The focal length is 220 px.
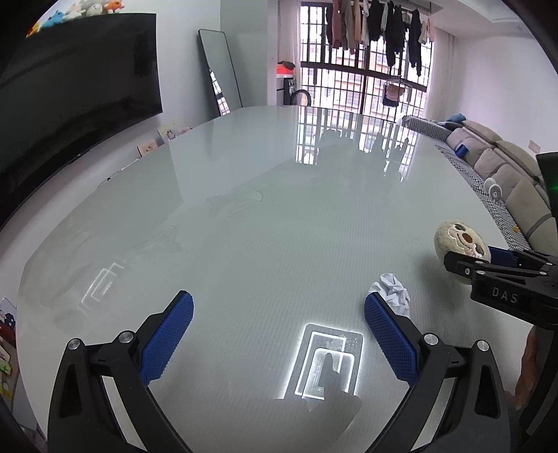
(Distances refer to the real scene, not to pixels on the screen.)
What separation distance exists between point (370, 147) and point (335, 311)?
0.446m

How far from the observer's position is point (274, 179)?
12.91 inches

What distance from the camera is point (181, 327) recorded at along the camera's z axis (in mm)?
91

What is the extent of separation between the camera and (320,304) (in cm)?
17.3

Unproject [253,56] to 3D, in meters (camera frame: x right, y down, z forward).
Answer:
(-0.270, -1.788, 1.600)

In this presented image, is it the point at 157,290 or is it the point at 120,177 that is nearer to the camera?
the point at 157,290

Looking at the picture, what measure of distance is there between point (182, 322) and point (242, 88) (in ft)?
7.736

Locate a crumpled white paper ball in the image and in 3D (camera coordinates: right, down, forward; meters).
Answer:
(392, 292), at (0.089, 0.047, 0.149)

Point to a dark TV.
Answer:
[69, 104]

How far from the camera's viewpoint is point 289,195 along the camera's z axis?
29.3 cm

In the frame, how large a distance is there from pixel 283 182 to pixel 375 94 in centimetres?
382.2

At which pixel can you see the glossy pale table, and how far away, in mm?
(265,216), 259 mm

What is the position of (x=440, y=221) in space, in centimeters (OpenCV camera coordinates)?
(24.7, -1.8, 26.1)

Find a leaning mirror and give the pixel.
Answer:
[219, 73]

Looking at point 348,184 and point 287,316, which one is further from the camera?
point 348,184

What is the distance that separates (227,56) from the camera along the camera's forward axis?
5.110 feet

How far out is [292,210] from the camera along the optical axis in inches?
10.59

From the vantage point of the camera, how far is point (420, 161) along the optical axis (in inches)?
17.39

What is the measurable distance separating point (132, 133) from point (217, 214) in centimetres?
130.5

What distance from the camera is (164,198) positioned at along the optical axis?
0.294 metres

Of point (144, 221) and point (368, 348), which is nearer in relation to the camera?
point (368, 348)
